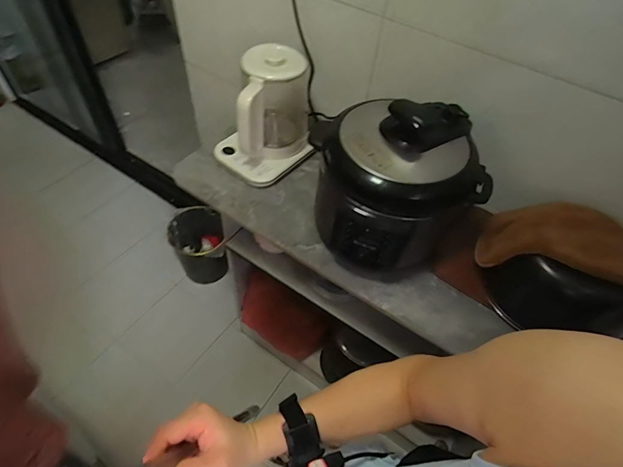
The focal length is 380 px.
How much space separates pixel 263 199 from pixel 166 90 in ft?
4.700

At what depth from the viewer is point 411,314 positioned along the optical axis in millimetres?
701

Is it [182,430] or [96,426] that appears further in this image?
[96,426]

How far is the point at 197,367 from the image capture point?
4.839 feet

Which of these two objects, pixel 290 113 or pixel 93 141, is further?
pixel 93 141

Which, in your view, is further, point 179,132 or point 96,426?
point 179,132

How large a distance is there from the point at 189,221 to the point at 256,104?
2.955 feet

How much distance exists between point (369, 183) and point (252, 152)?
35.2 centimetres

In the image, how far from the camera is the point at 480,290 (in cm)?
71.2

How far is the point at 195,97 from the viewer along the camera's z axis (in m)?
1.228

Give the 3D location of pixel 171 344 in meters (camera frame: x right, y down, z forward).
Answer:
(-0.559, 0.446, 1.535)

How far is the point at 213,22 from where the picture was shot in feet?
3.261

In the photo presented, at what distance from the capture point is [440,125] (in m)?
0.623

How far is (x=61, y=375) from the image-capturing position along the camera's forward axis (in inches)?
53.26

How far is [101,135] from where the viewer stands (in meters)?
1.942

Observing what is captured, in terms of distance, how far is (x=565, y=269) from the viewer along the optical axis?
23.68 inches

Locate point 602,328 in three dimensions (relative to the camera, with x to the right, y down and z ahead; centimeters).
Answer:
(48.8, 15.9, 64.2)

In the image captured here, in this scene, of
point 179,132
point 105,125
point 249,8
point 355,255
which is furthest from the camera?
point 179,132

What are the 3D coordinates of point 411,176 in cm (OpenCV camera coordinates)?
(15.4, -8.7, 59.0)

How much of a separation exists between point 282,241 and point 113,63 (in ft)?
5.323

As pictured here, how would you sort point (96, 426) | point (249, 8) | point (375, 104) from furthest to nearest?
1. point (96, 426)
2. point (249, 8)
3. point (375, 104)

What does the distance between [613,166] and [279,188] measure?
641 millimetres

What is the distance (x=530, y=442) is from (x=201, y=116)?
4.172ft
